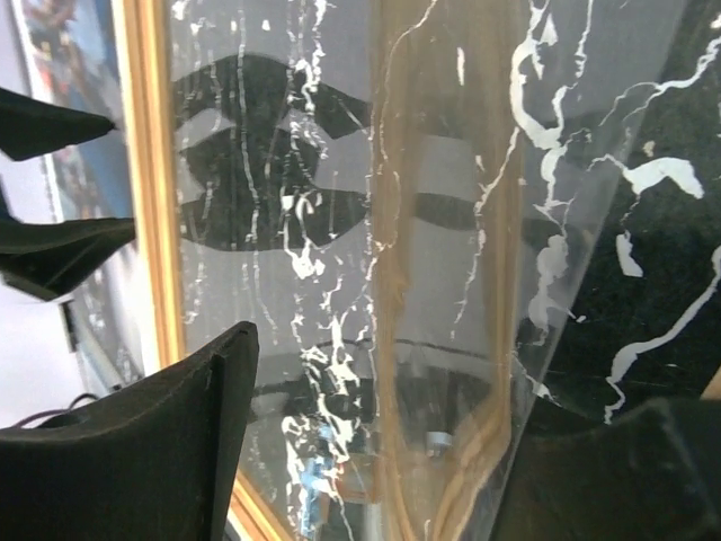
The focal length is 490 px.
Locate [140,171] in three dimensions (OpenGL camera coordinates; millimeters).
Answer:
(-136, 61, -300)

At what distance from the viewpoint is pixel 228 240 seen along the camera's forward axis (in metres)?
0.28

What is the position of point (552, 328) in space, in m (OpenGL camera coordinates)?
(0.054, -0.016, -0.138)

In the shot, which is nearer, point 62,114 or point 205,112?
point 205,112

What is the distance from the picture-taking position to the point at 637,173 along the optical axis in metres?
0.11

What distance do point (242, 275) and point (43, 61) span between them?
14.88 inches

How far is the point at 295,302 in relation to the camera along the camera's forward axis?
23.9cm

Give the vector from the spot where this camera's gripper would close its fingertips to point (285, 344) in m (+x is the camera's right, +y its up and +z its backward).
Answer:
(-0.031, -0.020, -0.108)

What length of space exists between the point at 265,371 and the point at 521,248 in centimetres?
18.9

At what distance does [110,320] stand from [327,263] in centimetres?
44.3

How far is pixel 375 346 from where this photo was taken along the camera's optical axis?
0.20 m

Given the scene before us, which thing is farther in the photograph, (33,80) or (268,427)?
(33,80)

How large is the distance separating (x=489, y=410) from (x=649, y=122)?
7.6 centimetres

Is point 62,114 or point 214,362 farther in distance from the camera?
point 62,114

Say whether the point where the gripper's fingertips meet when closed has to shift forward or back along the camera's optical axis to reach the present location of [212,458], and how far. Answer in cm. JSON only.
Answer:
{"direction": "back", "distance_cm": 4.9}

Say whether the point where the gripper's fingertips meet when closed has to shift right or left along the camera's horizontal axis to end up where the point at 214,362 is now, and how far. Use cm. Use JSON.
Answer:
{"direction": "left", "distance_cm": 2.3}

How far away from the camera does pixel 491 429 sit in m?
0.07

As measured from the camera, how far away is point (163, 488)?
0.07 m

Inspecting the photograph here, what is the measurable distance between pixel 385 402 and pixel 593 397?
91 mm

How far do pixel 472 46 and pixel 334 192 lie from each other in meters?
0.08

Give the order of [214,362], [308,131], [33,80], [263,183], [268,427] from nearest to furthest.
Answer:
1. [214,362]
2. [308,131]
3. [263,183]
4. [268,427]
5. [33,80]

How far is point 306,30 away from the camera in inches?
7.25

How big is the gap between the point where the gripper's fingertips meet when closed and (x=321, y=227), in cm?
7.0

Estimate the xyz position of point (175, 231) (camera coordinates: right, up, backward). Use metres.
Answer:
(-0.126, 0.026, -0.331)

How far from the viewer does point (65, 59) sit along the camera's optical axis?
0.42 metres

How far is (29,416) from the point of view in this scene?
0.81 m

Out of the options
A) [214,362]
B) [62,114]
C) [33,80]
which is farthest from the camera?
[33,80]
